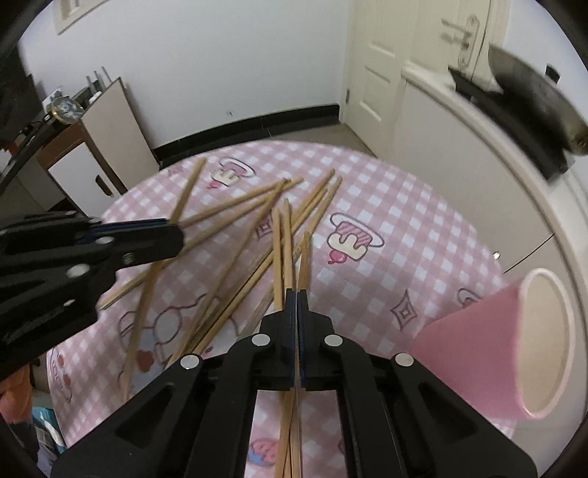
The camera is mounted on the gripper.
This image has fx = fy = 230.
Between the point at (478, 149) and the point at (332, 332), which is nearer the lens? point at (332, 332)
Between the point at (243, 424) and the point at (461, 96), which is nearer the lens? point at (243, 424)
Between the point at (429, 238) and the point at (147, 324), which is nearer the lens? point at (147, 324)
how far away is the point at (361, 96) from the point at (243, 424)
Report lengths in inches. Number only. 60.3
